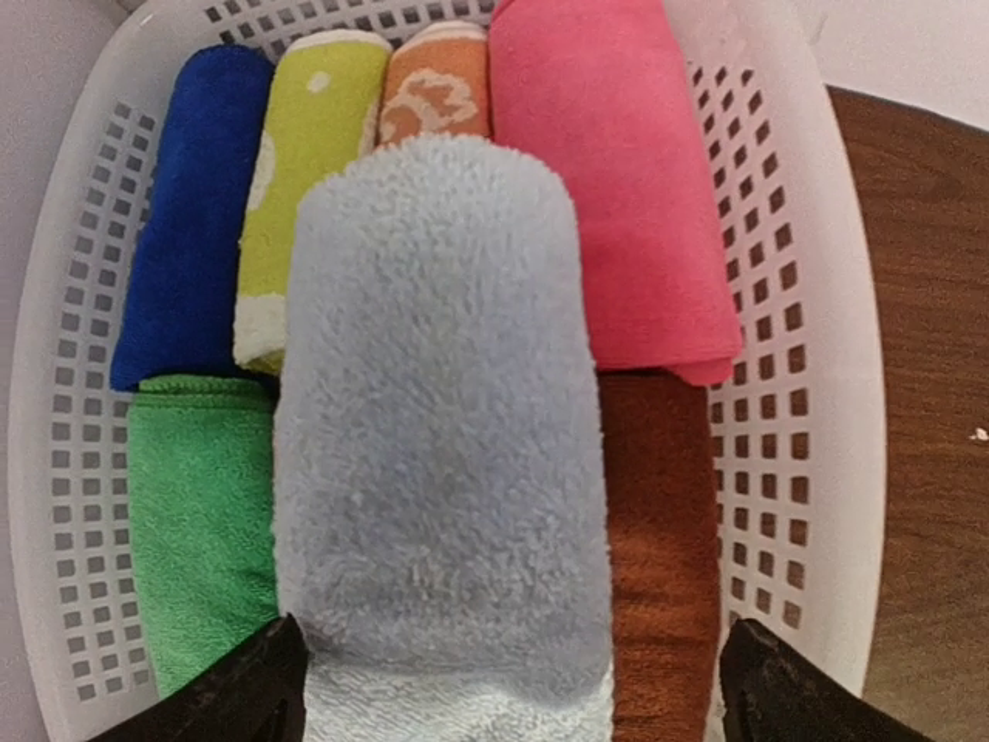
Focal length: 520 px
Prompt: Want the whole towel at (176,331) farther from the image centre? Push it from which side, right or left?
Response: right

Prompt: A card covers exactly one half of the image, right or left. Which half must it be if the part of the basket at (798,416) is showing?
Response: left

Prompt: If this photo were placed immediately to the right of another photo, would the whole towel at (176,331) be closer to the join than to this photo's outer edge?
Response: yes

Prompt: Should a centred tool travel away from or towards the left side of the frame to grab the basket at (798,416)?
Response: away from

